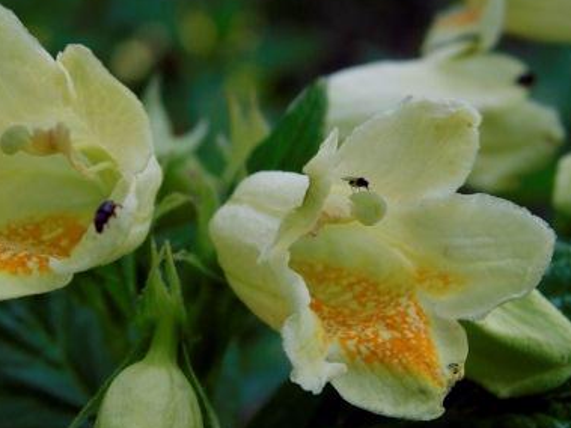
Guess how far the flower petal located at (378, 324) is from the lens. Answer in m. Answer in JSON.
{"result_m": 0.187}
